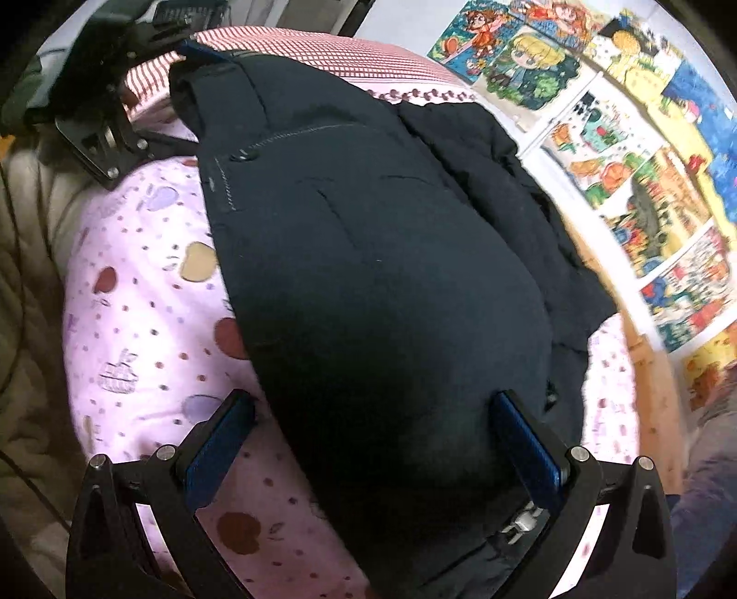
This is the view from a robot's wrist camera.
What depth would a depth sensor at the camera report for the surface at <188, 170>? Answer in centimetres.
About 12.6 centimeters.

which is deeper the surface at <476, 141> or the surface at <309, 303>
The surface at <476, 141>.

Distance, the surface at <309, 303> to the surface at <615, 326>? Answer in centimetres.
About 63.2 centimeters.

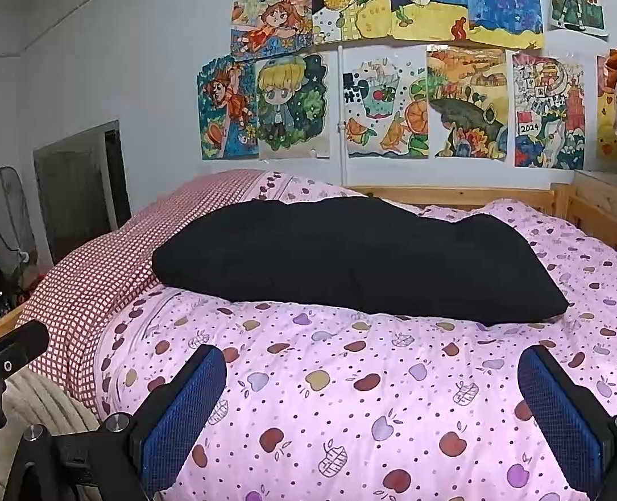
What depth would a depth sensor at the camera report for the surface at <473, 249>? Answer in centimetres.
About 40.9 centimeters.

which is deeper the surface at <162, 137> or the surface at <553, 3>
The surface at <162, 137>.

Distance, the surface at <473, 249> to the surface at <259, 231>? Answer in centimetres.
About 29.1 centimeters.

